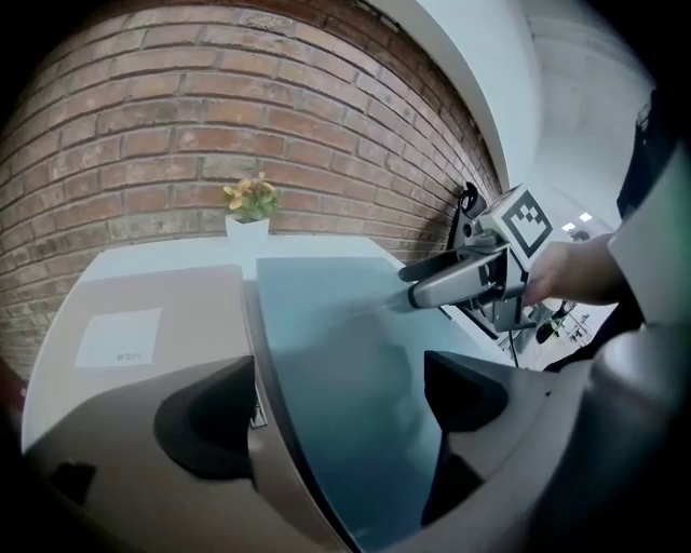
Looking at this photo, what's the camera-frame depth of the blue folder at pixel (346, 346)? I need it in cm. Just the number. 14.0
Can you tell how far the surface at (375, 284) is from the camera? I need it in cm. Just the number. 22.9
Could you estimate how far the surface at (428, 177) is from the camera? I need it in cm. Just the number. 57.9
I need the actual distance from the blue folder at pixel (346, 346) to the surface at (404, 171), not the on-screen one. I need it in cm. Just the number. 61.2
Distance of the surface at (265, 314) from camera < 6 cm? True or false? false
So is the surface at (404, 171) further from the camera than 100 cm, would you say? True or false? false
